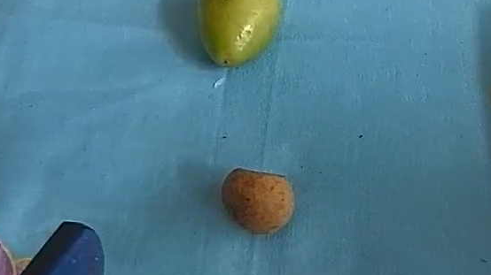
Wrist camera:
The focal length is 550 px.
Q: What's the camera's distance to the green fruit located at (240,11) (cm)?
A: 22.5 cm
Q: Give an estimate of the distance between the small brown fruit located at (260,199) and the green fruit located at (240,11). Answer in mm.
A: 85 mm
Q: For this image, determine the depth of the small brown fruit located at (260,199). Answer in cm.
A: 17.3 cm
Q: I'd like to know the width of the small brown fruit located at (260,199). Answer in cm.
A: 2.5 cm
